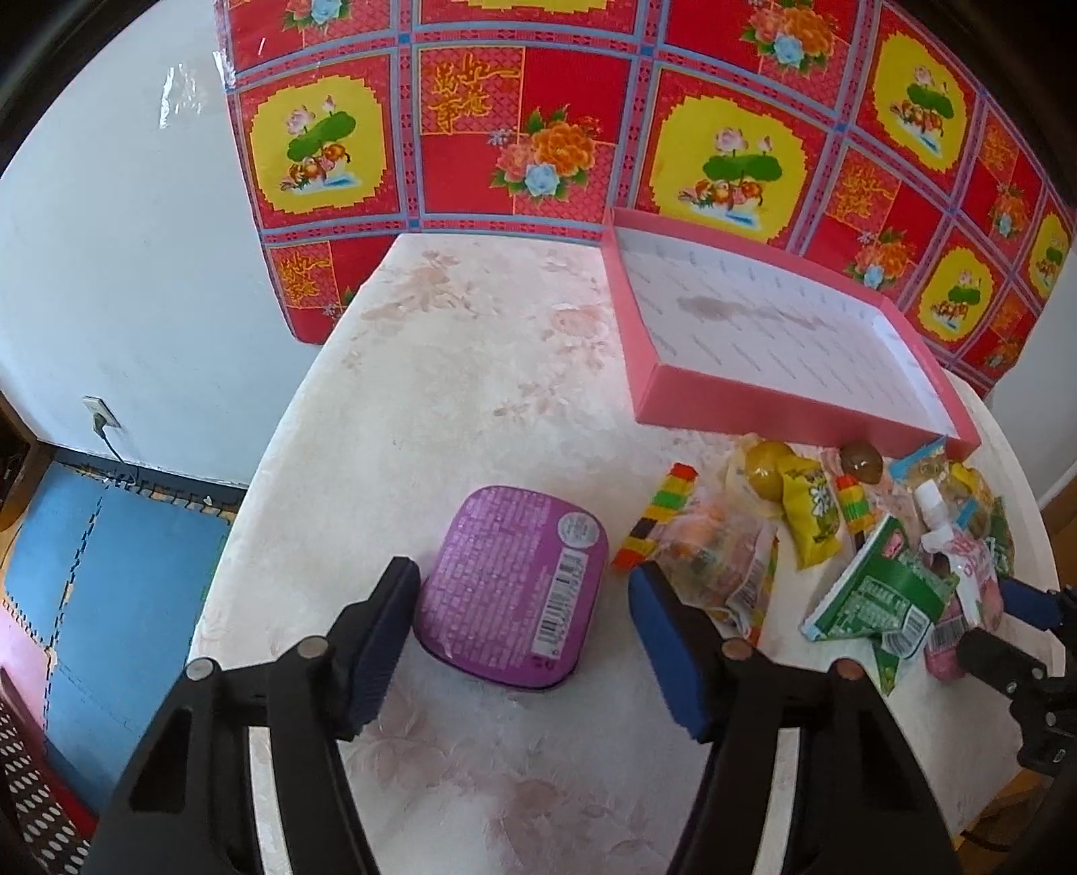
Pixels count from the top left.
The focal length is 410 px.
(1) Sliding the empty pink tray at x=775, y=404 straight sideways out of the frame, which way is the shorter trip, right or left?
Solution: right
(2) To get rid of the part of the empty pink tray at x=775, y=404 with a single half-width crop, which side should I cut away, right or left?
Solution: right
